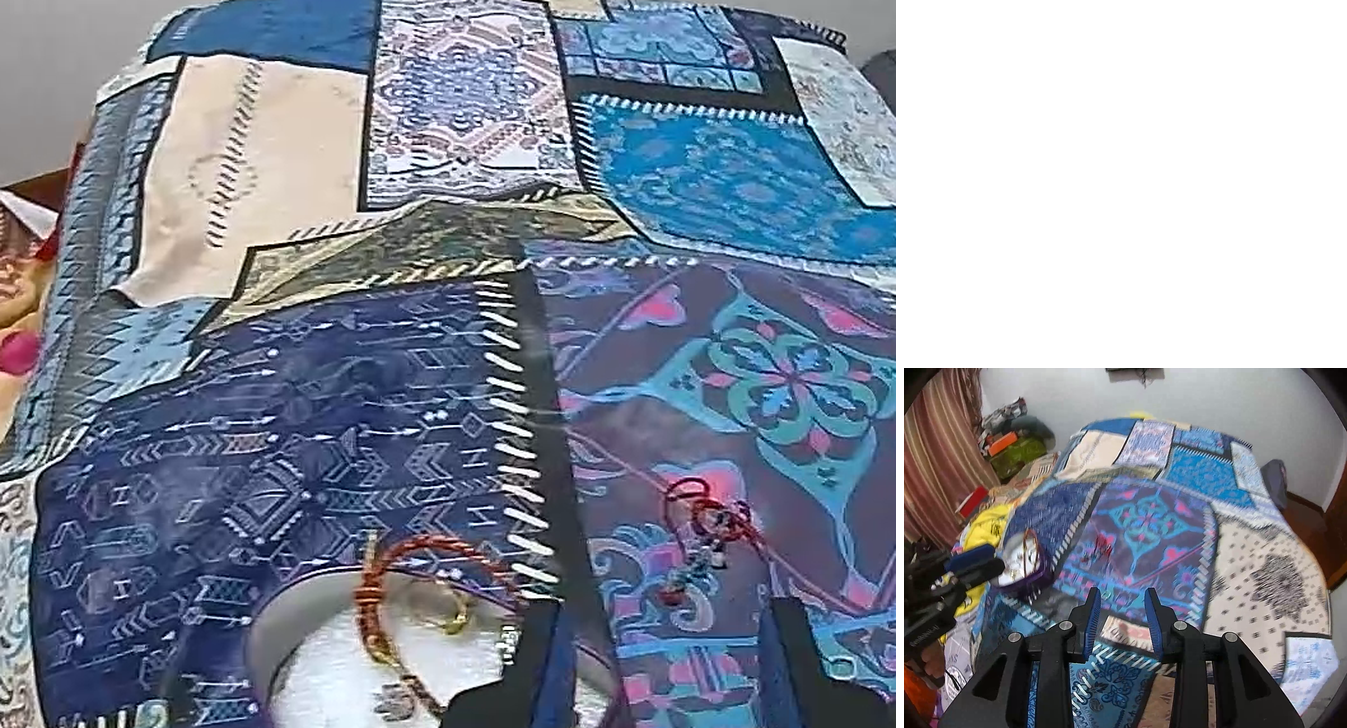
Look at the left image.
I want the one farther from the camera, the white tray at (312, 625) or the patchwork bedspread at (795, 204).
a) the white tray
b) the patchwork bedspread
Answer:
b)
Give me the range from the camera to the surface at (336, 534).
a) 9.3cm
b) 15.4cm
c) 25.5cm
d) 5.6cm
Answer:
c)
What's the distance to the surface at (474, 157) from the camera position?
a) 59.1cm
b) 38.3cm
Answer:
a)
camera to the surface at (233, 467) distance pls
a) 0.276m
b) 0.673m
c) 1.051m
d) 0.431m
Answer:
a)
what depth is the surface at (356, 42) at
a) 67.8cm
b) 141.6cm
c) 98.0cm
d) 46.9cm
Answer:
a)
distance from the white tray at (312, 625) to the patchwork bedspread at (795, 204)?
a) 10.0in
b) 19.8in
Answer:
b)
